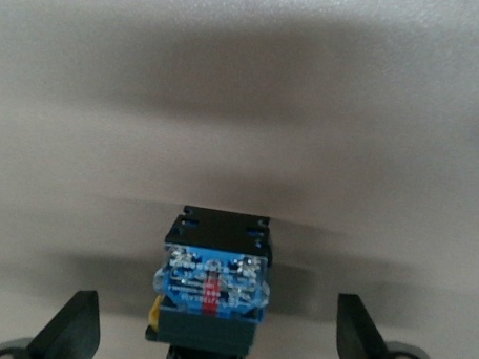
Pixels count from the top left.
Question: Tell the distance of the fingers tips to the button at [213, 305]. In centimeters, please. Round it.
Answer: 4 centimeters

